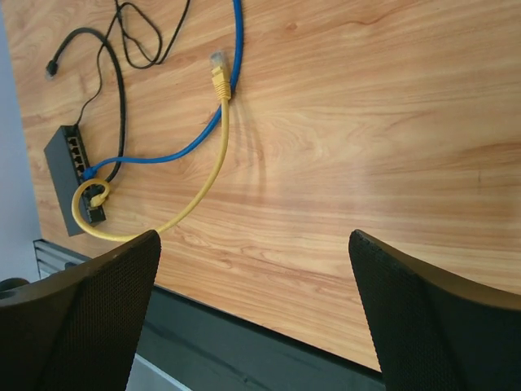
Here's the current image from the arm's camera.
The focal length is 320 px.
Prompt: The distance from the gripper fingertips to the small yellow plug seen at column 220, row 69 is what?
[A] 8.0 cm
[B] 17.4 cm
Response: B

